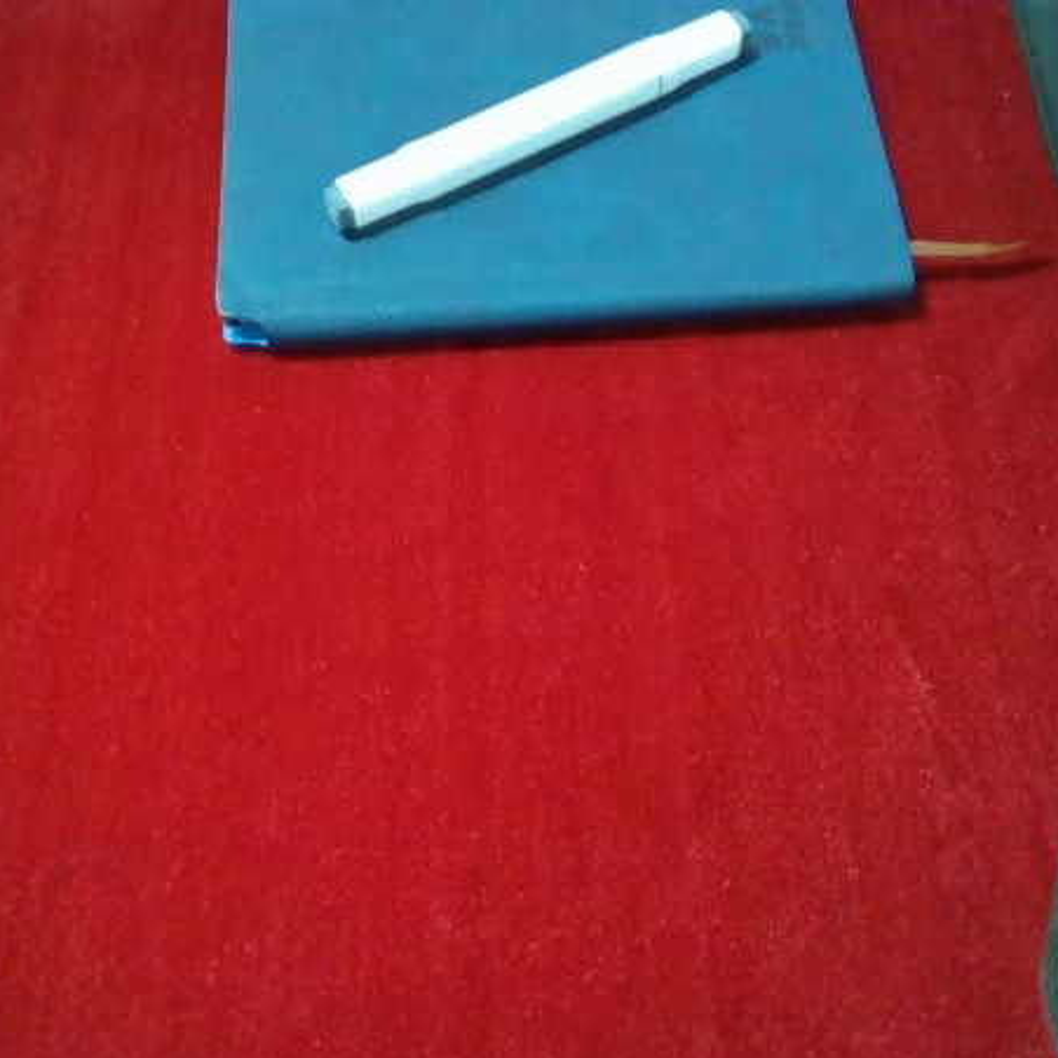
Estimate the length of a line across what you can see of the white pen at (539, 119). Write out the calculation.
Real size ≈ 1.8 cm
Edge pixels: (528, 92), (551, 146)
Size in pixels = √((551 - 528)² + (146 - 92)²) = 59 px
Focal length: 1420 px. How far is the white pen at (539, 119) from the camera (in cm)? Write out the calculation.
Depth = focal length · real size / size in pixels = 1420 · 1.8 / 59 = 43.3 cm
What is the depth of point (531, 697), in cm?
37.8
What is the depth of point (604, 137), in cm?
46.0
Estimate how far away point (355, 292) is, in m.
0.437
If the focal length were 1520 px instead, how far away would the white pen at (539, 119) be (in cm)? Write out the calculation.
Depth = focal length · real size / size in pixels = 1520 · 1.8 / 59 = 46.4 cm
